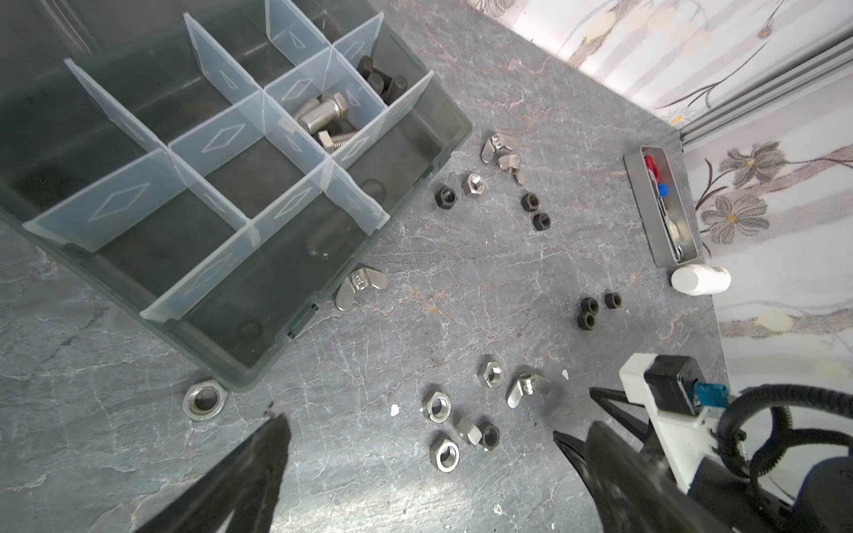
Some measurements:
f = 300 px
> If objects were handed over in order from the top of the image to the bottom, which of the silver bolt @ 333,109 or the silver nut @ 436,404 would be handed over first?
the silver bolt
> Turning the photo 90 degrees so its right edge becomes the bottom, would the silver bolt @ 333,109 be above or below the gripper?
above
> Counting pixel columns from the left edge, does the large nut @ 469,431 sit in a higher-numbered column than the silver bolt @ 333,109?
yes
